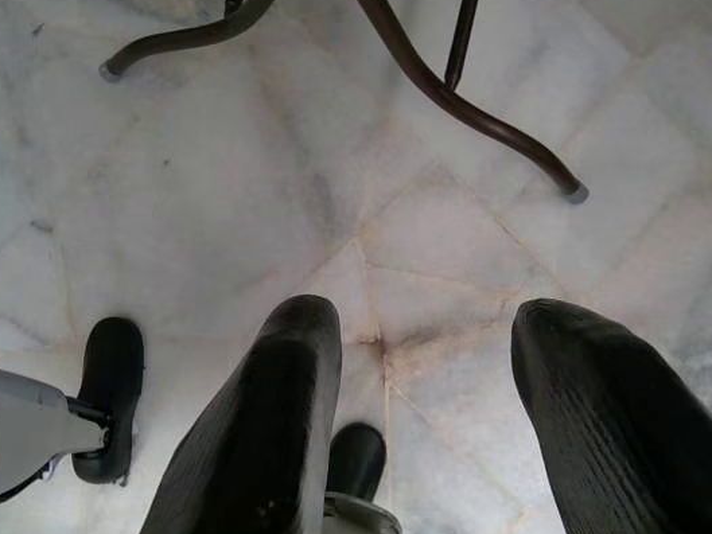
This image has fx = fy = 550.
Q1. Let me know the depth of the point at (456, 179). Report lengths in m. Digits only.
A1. 0.694

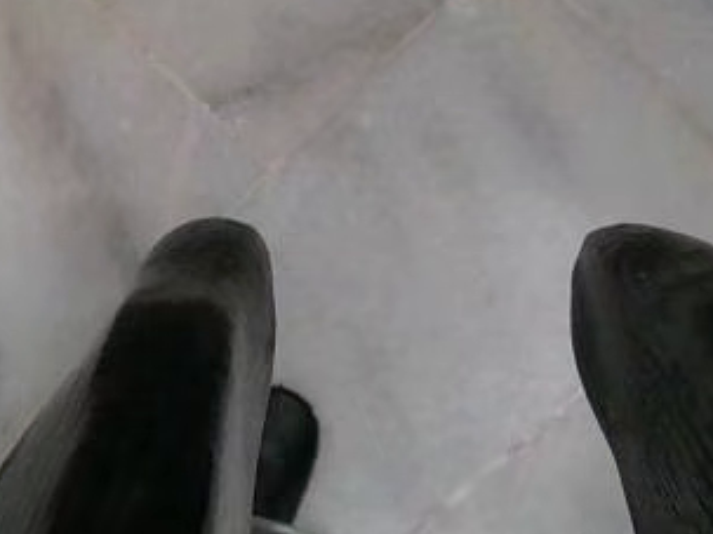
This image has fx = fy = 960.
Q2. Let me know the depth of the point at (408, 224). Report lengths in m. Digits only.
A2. 0.674

